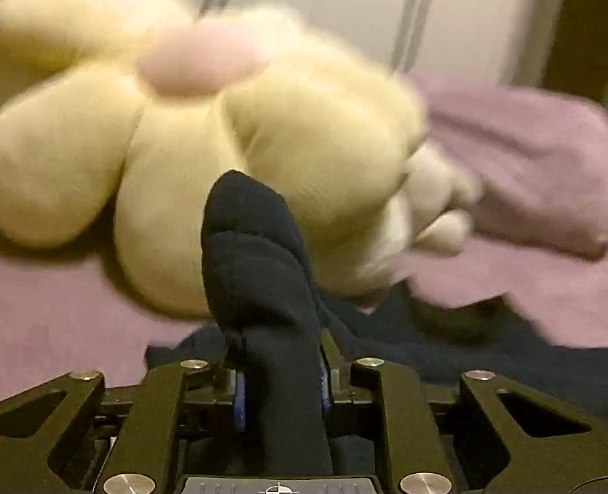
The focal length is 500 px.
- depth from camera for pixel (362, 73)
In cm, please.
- 52.3 cm or so.
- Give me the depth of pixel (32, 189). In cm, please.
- 41.7 cm or so.
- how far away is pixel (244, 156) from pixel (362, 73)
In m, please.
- roughly 0.178 m
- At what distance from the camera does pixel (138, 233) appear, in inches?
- Maybe 17.2 in.
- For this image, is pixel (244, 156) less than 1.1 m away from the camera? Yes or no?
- yes
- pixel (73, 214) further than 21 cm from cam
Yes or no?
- yes
